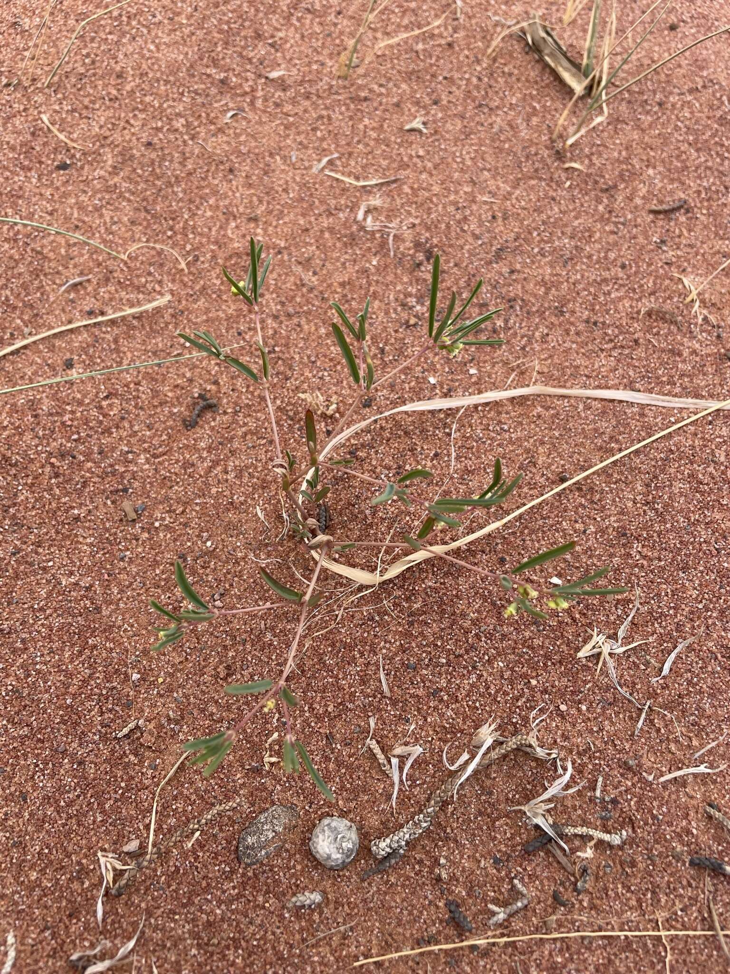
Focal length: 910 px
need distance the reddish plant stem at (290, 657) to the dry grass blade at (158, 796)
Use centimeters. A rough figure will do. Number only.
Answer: 5
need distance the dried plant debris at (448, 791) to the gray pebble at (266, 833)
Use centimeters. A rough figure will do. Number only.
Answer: 5
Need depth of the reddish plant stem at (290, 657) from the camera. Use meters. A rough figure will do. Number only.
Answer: 0.20
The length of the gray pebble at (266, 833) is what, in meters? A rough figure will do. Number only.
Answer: 0.02
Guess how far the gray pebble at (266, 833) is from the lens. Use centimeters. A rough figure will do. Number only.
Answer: 22
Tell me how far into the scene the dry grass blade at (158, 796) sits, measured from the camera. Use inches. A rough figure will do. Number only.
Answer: 9
